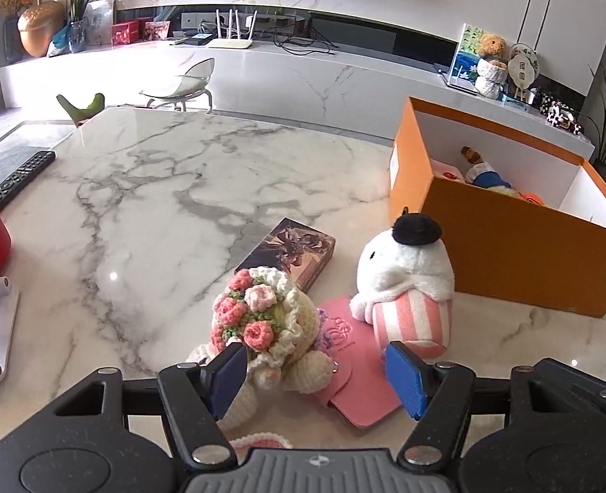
distance from pixel <573, 92> to pixel <470, 288> (centimetres) ... 180.6
distance from pixel <211, 437> to pixel <497, 17> (centimetres) ... 184.8
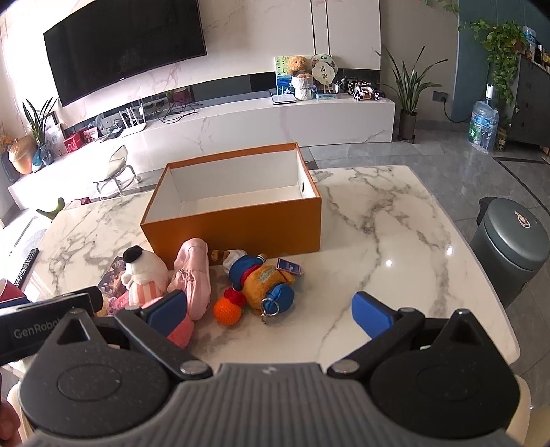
distance from pixel <375, 137> to pixel <238, 116> (centimetres) ... 94.1
distance from pixel <353, 164> to pixel <386, 91> (centimetres) ... 78.5
